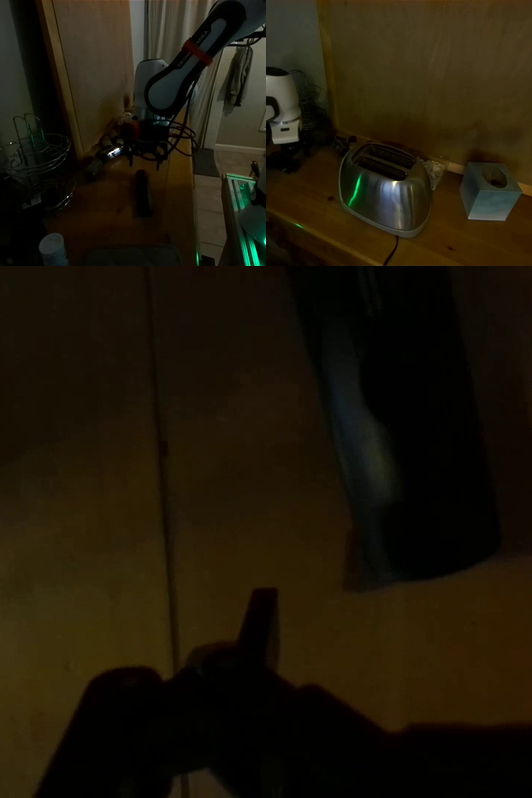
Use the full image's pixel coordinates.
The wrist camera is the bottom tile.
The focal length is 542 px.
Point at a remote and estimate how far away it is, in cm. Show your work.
Location: (428, 452)
Edge pixels: (331, 429), (473, 397)
Apparent size = sqrt((473 - 331)^2 + (429 - 397)^2) = 146 px
Physical size ≈ 4.1 cm
Distance = focal length * physical size / apparent size = 542 * 4.1 / 146 = 15.2 cm
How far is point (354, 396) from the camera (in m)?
0.14
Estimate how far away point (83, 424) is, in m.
0.16
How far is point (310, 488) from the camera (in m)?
0.17
